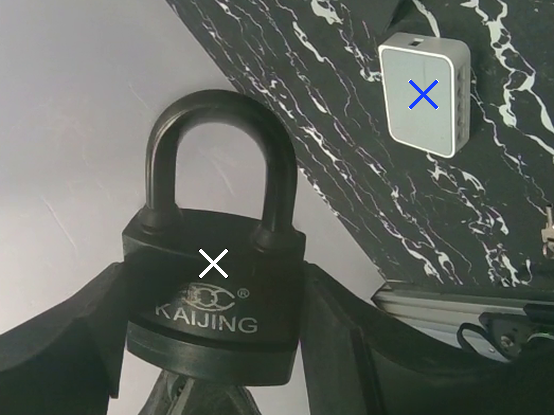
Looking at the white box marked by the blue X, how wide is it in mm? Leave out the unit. 72
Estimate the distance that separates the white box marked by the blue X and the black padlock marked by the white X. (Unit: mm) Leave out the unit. 332
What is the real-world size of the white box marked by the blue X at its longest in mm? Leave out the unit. 104
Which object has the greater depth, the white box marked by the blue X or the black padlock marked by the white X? white box
